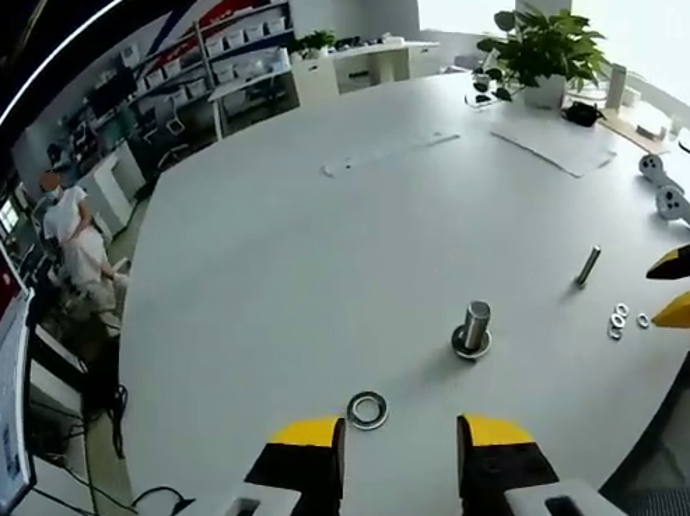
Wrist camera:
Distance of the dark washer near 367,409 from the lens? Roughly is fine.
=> ~237 mm
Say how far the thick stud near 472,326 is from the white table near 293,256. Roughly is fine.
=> ~258 mm
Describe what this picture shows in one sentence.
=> A gripper with yellow-and-black fingers is over a white table holding metal rings, metal pins and a potted plant, with a person and shelves in the room behind.
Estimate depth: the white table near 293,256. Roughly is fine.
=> ~399 mm
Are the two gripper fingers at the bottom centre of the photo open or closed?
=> Open
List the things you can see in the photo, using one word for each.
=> Table, gripper, rings, pins, plant, person, shelves, cables, chair
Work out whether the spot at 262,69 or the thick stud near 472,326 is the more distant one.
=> the spot at 262,69
